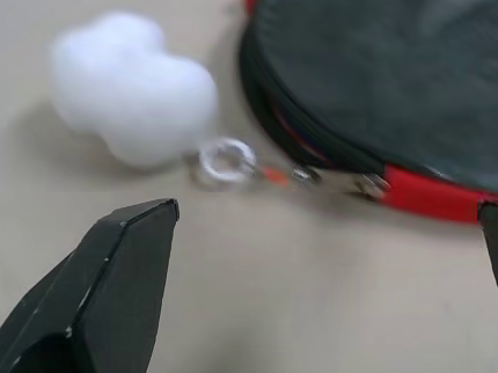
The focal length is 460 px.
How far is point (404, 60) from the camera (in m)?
0.211
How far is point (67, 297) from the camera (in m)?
0.062
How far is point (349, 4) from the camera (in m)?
0.225
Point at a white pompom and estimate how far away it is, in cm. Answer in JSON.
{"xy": [146, 99], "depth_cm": 16.3}
